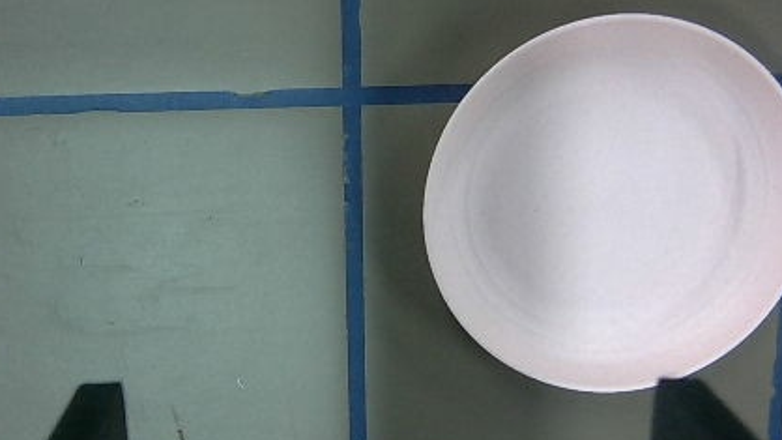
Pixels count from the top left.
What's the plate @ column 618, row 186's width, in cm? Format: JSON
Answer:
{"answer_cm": 19.8}
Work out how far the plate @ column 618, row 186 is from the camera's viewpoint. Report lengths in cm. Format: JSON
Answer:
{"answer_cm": 46.7}
